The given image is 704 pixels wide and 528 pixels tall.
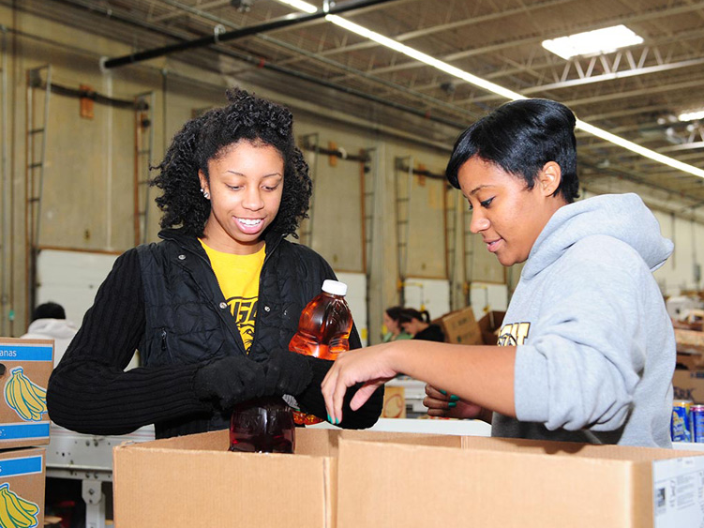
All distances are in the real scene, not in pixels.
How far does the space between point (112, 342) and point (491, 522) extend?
34.8 inches

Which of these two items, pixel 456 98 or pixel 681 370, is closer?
pixel 681 370

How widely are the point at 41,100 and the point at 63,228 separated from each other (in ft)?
4.46

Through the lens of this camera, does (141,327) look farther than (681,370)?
No

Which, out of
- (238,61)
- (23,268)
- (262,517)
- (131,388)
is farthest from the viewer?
(238,61)

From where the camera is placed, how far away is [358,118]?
1380cm

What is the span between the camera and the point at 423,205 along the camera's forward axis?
49.7 feet

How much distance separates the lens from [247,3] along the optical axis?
31.2 ft

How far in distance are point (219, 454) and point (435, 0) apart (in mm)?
9895

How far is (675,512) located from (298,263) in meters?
1.02

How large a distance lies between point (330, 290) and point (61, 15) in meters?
8.90

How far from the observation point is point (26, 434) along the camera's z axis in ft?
7.76

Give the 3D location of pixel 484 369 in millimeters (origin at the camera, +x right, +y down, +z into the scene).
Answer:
(157, 125, 1009)

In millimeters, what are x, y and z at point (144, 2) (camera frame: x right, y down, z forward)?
(-2438, -3078, 10008)

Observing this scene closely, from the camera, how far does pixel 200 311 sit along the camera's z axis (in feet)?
5.36

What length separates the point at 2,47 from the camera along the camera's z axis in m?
8.66

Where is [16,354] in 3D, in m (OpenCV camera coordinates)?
(-0.95, 0.26, 2.40)

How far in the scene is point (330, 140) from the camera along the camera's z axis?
13.2 metres

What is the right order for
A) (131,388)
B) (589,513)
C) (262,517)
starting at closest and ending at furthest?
(589,513) → (262,517) → (131,388)

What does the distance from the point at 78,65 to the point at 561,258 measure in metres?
9.13

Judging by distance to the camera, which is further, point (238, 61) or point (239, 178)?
point (238, 61)

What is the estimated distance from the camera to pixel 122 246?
9.82 meters

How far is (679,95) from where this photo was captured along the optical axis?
543 inches
